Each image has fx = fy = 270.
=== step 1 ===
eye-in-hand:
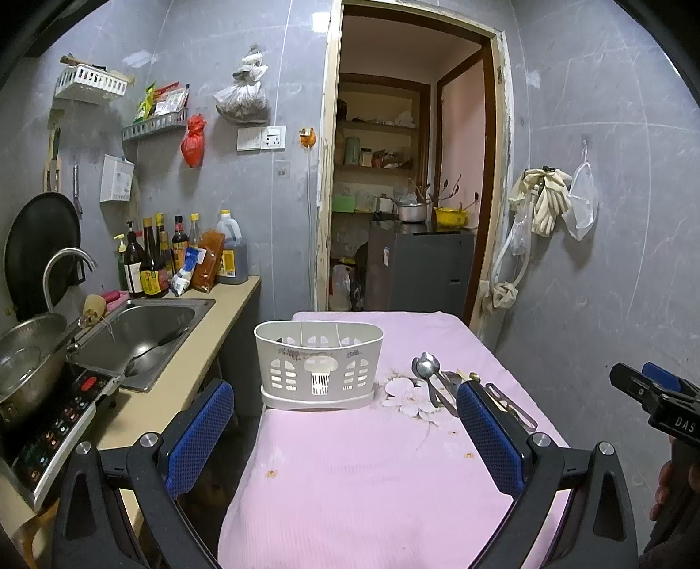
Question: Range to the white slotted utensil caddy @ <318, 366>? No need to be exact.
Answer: around 36cm

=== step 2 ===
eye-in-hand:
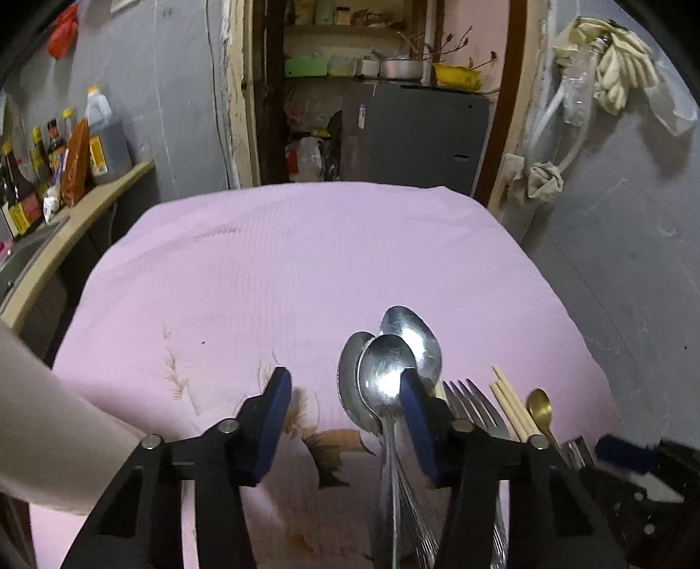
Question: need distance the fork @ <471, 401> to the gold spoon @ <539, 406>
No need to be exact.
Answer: around 5cm

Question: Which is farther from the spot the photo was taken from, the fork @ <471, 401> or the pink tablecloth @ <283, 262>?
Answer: the pink tablecloth

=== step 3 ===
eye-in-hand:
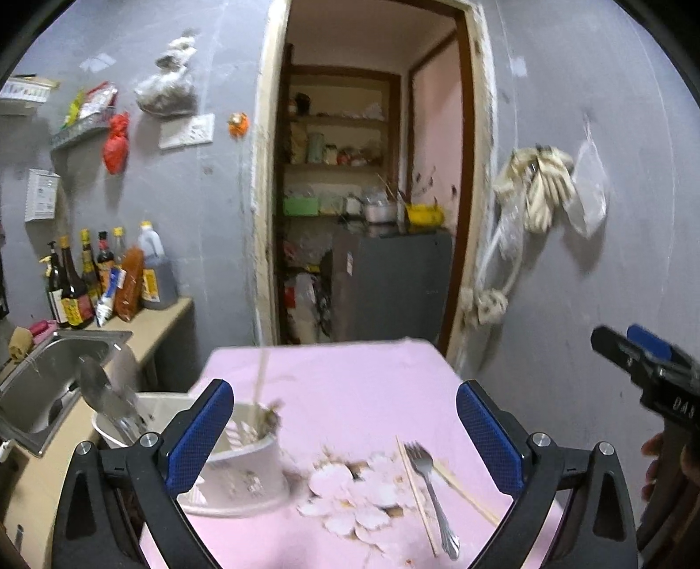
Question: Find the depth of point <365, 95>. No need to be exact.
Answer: around 182cm

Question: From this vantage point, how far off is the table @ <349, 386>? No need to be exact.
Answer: around 43cm

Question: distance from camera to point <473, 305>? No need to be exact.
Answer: around 83cm

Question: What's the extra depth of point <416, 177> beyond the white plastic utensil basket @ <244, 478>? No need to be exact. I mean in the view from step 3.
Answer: around 156cm

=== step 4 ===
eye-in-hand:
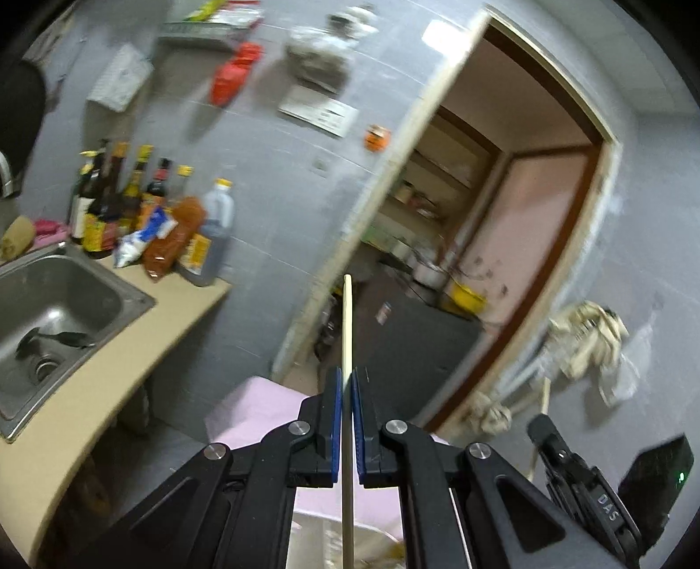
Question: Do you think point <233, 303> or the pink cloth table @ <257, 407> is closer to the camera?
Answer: the pink cloth table @ <257, 407>

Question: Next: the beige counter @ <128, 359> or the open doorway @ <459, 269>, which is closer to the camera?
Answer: the beige counter

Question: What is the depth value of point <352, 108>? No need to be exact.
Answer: around 57cm

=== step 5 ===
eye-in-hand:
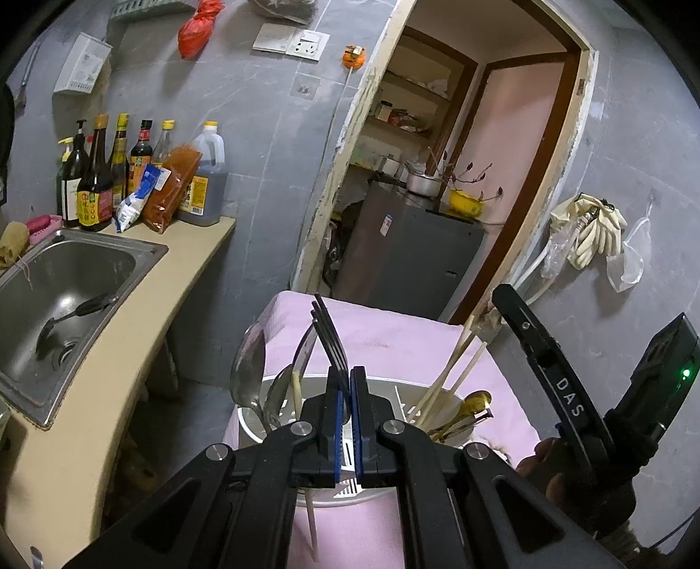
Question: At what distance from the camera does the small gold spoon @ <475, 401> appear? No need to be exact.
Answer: around 20cm

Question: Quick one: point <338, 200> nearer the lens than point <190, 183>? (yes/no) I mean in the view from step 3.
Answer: no

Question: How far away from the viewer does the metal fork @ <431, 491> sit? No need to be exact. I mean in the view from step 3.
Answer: around 24cm

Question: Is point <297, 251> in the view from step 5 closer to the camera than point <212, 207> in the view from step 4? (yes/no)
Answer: no

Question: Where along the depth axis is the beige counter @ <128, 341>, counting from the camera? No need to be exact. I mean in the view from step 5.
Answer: around 26cm

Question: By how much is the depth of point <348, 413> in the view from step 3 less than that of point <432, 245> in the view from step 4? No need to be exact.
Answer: 167cm

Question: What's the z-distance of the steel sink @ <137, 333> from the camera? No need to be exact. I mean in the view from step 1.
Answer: around 67cm

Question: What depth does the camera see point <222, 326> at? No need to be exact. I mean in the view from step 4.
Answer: around 72cm

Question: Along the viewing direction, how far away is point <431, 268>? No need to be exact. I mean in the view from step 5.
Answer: around 130cm

